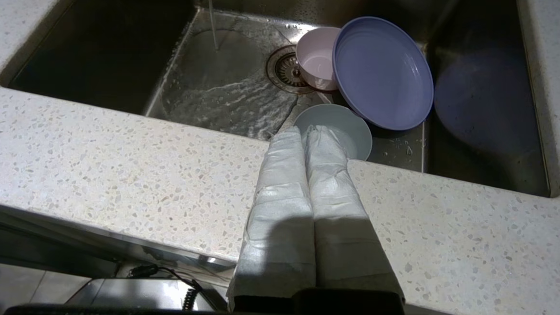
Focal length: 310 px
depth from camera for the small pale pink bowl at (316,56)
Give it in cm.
59.2 centimetres
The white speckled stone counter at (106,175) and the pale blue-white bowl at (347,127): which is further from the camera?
The pale blue-white bowl
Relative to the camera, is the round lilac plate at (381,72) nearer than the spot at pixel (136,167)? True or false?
False
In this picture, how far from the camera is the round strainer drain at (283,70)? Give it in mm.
586 millimetres
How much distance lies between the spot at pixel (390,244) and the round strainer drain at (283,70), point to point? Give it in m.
0.434 metres
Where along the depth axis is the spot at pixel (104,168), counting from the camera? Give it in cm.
24.6 centimetres
